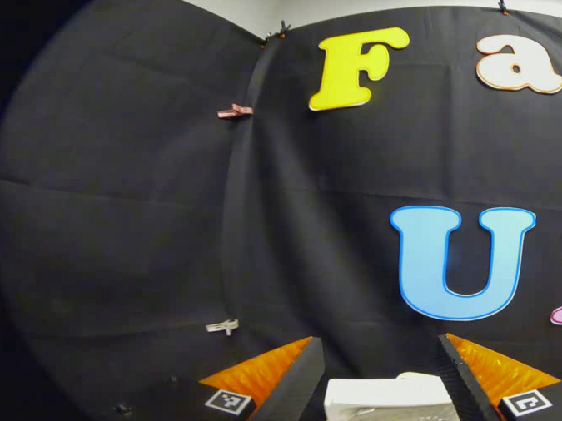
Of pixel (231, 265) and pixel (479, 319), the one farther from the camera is pixel (231, 265).
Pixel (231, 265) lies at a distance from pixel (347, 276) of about 34.6 centimeters.
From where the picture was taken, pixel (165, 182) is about 65.6 centimeters away.
